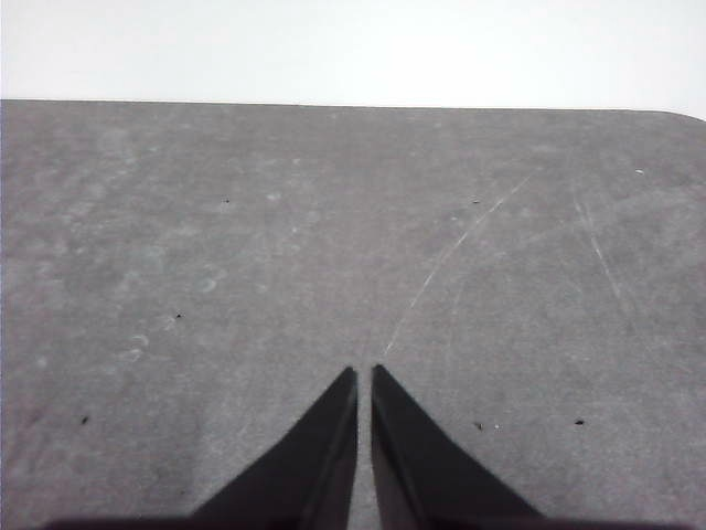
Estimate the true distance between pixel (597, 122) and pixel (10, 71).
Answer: Approximately 77.4 centimeters.
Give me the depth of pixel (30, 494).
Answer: Approximately 21.6 centimeters.
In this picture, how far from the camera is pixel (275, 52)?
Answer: Approximately 64.2 centimeters.
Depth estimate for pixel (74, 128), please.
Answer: Approximately 58.2 centimeters.
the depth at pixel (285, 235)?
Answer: Approximately 40.3 centimeters.
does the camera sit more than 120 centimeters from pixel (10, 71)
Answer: No.
